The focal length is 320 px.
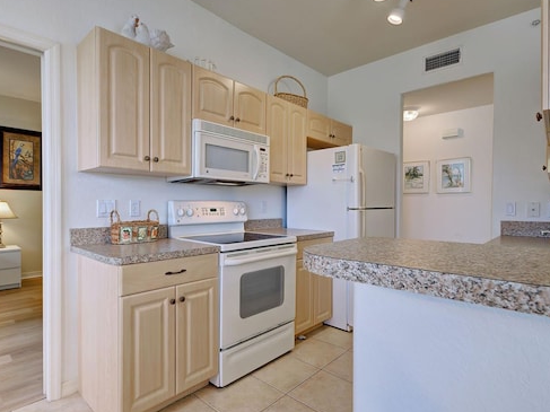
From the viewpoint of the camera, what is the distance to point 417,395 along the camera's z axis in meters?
0.71

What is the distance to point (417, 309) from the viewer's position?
2.32ft

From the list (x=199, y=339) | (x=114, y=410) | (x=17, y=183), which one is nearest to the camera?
(x=114, y=410)

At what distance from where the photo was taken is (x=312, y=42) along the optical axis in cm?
322

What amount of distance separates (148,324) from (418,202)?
16.0 feet

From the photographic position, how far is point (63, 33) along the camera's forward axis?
1785 mm

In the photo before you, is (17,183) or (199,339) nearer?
(199,339)

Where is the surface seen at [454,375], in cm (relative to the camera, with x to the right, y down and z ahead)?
(35, 33, 66)

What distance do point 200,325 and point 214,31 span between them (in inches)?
94.2

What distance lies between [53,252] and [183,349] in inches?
37.4

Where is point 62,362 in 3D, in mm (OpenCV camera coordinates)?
(-1283, 946, 1765)

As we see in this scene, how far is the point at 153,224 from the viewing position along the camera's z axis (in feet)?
6.87

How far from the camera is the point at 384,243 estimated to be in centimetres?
94

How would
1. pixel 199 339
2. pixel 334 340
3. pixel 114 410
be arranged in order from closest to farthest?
1. pixel 114 410
2. pixel 199 339
3. pixel 334 340

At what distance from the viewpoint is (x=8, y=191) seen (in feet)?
13.3

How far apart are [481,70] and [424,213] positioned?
2.64 metres

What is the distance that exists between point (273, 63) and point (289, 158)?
1.11 metres

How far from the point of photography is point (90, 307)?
165 cm

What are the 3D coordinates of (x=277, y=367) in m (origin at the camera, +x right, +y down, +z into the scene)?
(0.00, 1.15, 2.26)

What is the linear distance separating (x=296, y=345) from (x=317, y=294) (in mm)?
488

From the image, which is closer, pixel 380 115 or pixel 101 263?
pixel 101 263

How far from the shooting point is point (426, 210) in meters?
5.29

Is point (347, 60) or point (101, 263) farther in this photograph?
point (347, 60)
